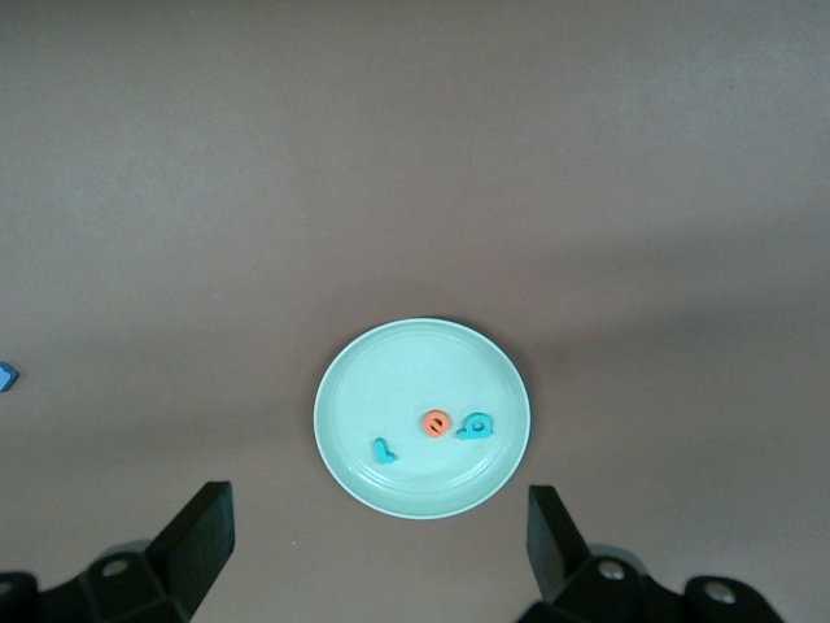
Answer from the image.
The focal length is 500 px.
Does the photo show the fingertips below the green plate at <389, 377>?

yes

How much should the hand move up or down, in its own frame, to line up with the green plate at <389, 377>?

3.5 centimeters down

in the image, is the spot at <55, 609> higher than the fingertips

no

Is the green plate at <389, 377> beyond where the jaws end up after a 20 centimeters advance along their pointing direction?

yes

